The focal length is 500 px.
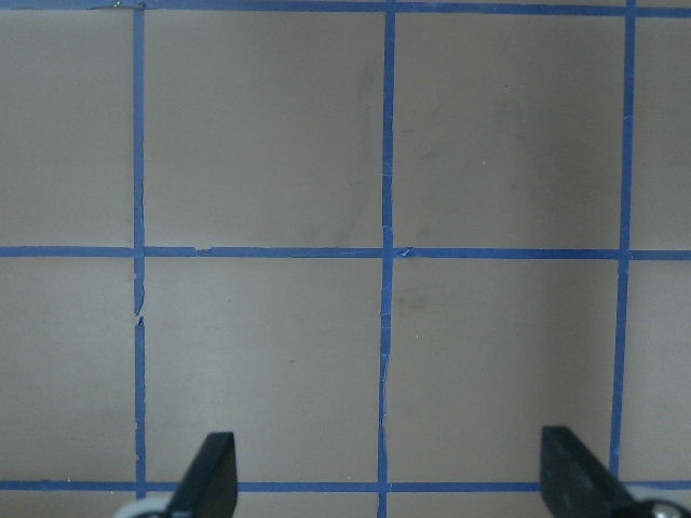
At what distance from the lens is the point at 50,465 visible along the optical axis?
0.501m

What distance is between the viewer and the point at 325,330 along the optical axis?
495 mm

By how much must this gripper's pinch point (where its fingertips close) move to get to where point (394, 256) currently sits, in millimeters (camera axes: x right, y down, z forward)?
(34, -62, 331)

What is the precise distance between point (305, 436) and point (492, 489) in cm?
19.8

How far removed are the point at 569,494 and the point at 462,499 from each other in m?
0.427

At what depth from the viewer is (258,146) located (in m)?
0.484

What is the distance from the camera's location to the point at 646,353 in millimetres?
500

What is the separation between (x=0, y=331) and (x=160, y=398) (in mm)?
170

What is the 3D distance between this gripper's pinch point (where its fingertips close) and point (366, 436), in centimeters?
36.2

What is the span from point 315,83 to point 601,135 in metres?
0.282

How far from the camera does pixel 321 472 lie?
504 mm

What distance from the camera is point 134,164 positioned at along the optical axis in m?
0.484

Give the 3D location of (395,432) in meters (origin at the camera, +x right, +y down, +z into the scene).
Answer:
(0.049, 0.172, 0.502)

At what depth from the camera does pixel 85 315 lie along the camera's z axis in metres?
0.492

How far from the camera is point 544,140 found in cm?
48.6

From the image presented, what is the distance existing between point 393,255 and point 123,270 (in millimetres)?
264

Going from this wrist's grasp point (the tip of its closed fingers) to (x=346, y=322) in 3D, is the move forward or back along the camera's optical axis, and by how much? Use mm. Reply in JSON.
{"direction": "forward", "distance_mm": 335}

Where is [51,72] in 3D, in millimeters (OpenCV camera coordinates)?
(-283, -180, 478)

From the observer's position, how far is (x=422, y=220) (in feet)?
1.607

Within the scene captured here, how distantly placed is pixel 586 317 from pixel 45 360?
0.537 metres

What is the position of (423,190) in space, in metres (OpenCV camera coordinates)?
(0.075, -0.068, 0.488)

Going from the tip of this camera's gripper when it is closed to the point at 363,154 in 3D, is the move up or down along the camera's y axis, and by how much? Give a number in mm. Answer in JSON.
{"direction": "up", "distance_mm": 160}
